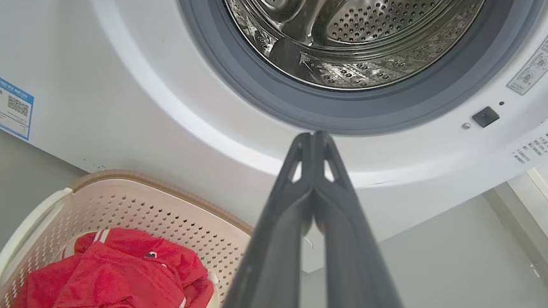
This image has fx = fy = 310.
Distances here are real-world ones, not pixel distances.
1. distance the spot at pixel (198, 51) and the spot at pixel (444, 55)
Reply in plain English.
It's about 0.292 m.
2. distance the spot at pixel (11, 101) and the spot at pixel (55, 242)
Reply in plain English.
It's about 0.197 m.
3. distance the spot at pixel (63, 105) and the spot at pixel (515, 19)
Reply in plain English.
It's about 0.529 m.
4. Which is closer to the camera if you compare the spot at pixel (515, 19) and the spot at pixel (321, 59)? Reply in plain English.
The nearer one is the spot at pixel (515, 19).
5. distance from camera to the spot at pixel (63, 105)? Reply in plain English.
Somewhere near 0.431 m.
